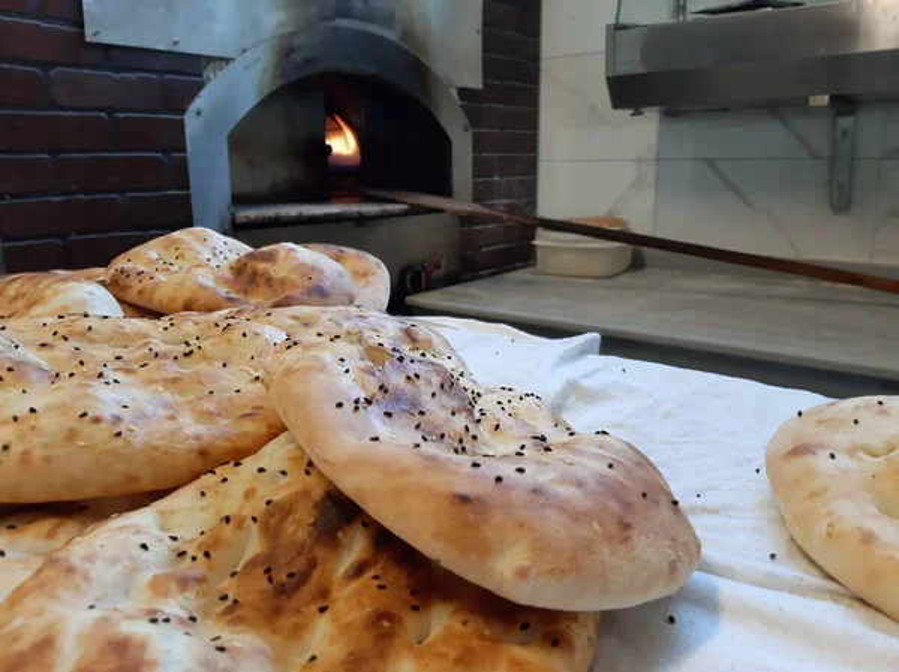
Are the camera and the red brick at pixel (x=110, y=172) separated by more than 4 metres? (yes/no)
no

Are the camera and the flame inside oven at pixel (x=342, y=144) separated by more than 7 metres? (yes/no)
no

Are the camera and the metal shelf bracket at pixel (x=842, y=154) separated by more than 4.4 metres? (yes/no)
no

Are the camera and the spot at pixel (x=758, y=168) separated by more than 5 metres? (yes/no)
no

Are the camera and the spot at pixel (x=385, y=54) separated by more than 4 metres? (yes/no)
no

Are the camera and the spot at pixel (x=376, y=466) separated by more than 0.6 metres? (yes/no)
yes

